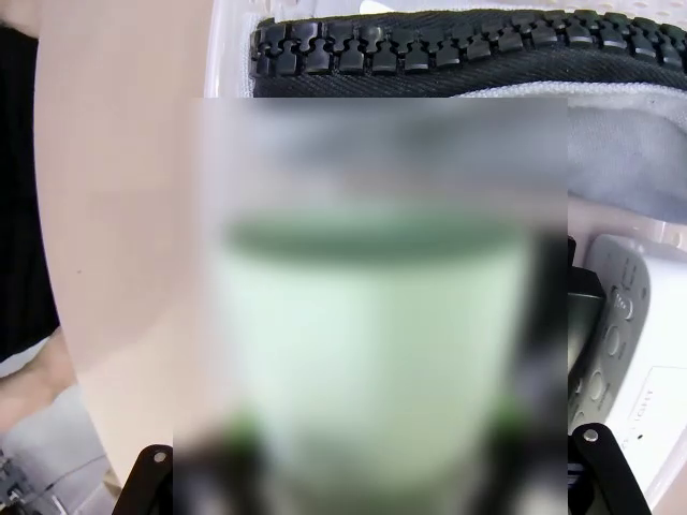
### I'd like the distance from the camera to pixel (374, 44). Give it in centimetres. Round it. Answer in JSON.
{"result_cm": 8}

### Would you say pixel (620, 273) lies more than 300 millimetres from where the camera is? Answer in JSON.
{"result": false}

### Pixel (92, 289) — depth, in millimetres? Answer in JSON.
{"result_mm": 241}

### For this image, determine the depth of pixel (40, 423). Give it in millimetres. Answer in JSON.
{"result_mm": 1349}

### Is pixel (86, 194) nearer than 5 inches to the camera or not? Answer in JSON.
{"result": false}

